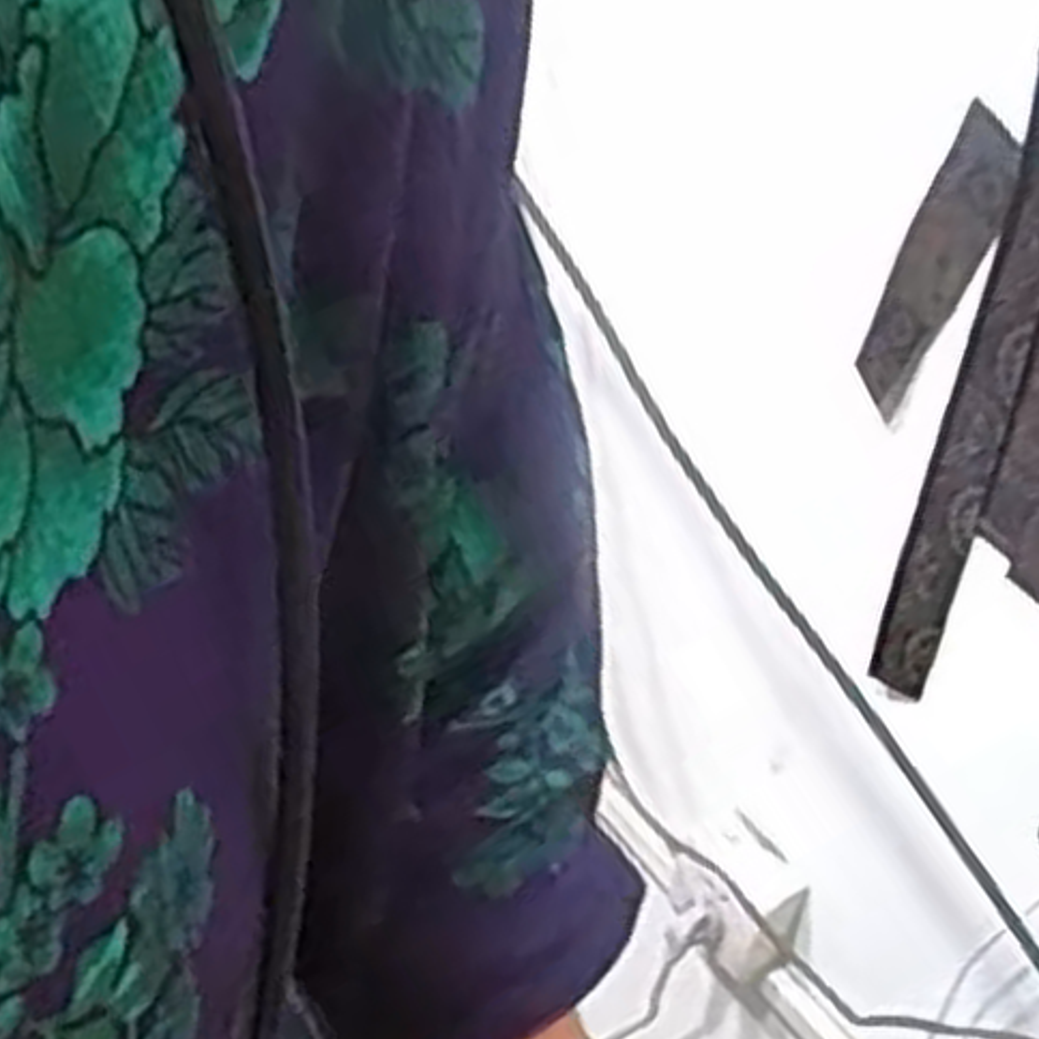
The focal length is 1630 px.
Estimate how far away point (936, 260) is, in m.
0.86
